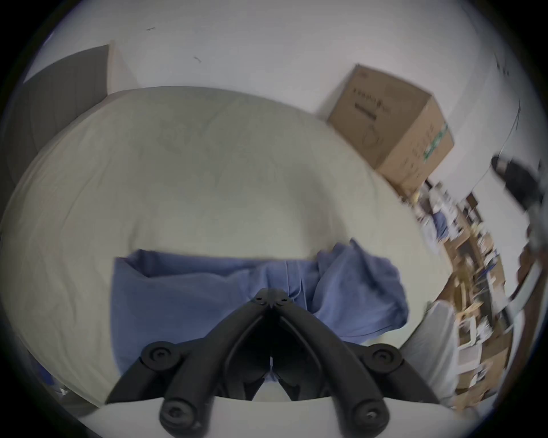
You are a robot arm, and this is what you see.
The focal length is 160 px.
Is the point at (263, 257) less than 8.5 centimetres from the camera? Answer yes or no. no
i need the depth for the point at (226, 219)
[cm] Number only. 22.4
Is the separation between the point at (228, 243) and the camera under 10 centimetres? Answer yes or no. no
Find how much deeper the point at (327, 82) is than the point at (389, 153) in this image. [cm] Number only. 18.5
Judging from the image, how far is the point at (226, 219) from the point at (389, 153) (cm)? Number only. 75.4
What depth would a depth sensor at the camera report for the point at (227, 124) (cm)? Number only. 40.2
